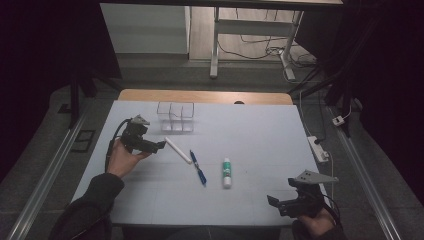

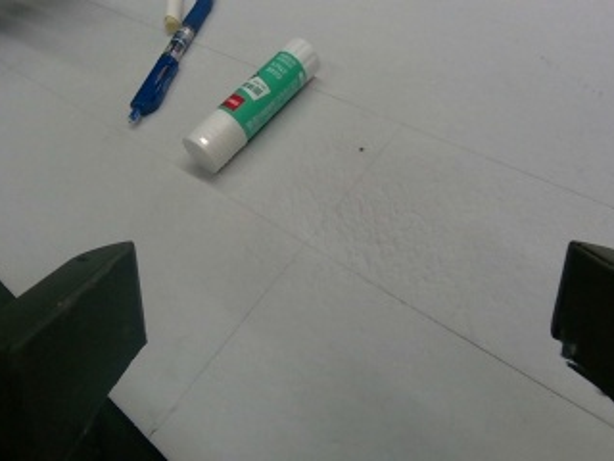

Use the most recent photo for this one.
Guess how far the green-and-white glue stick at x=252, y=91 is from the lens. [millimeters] About 235mm.
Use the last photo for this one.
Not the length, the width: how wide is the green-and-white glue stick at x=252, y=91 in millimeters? About 24mm.
